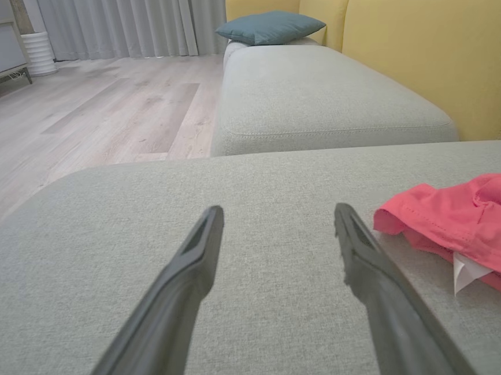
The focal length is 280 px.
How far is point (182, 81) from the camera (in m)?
2.31
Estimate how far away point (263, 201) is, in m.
0.31
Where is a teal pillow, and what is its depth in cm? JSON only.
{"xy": [270, 28], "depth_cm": 150.0}
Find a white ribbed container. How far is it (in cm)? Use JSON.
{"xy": [42, 67], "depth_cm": 255.6}
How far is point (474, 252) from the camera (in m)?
0.19
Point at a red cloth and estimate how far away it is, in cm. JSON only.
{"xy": [476, 218], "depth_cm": 20.8}
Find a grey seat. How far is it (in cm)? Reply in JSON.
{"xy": [19, 321], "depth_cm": 20.0}
